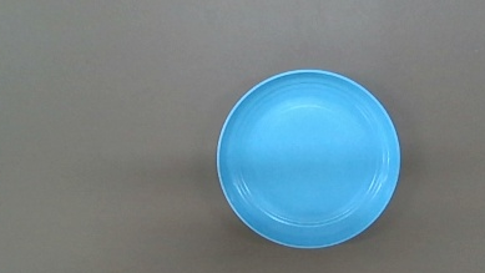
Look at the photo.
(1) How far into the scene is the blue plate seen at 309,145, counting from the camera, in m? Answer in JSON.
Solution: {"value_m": 0.537}
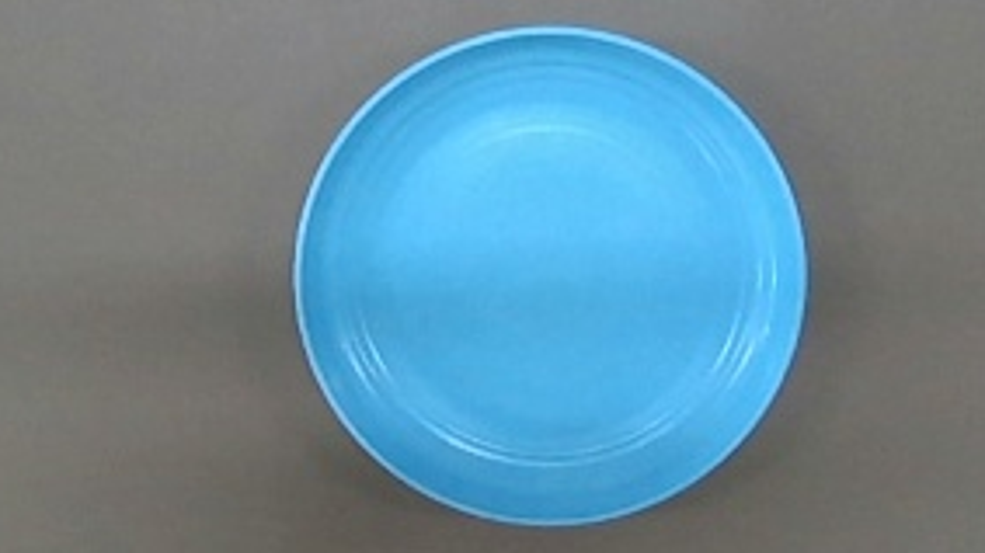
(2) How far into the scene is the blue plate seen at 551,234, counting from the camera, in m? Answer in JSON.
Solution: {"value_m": 0.537}
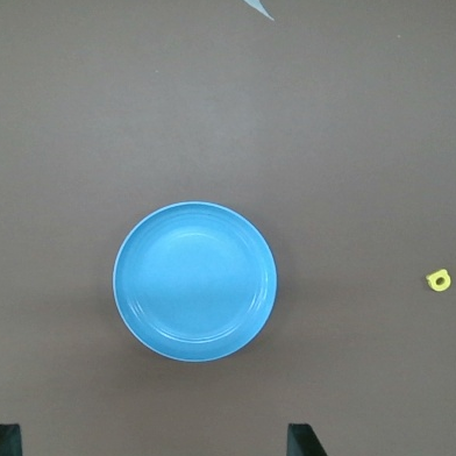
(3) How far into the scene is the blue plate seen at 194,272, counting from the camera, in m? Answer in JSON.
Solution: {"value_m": 0.561}
